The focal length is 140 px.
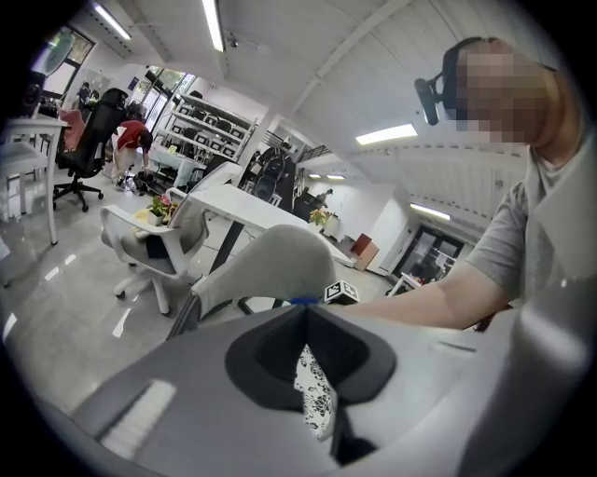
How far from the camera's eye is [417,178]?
2.673 meters

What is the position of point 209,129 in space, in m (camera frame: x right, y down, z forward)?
(-1.836, -2.162, 2.098)

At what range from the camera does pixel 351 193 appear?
14.724 feet

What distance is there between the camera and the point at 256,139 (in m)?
2.687

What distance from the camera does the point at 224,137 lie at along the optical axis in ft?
7.394

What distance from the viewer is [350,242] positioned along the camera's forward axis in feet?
12.424

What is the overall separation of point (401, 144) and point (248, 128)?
310.1cm

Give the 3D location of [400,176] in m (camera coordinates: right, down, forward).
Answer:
(2.605, -1.611, 3.069)

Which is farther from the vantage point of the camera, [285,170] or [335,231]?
[335,231]

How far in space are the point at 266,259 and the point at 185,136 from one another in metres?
3.426

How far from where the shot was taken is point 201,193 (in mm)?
405

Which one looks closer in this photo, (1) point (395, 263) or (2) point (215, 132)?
(2) point (215, 132)

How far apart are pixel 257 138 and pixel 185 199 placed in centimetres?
316.9

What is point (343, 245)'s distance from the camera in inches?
153.44

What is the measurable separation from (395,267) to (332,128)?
500.2 centimetres

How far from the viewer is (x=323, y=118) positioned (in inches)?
101.28

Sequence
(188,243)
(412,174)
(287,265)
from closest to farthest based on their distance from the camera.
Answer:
(287,265) < (188,243) < (412,174)

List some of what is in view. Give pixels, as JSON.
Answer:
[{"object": "white desk", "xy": [251, 210]}, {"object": "white office chair", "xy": [155, 246]}]
